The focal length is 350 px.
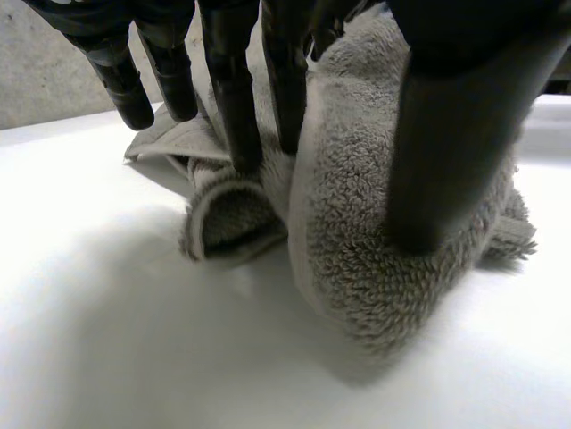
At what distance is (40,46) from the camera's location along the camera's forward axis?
1.783ft

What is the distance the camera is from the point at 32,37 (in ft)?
1.748

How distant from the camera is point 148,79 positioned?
2.223ft

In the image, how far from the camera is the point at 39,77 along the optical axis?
552 mm

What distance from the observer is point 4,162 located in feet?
1.296

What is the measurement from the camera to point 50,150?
42.4 cm

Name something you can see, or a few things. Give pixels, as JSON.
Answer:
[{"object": "towel", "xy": [375, 250]}]

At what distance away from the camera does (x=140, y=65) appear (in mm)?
661

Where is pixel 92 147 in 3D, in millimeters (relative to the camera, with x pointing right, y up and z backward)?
(-237, 86, -424)

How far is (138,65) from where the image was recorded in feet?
2.158

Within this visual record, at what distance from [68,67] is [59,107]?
68 millimetres

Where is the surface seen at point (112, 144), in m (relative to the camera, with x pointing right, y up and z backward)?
(-0.215, 0.091, -0.432)
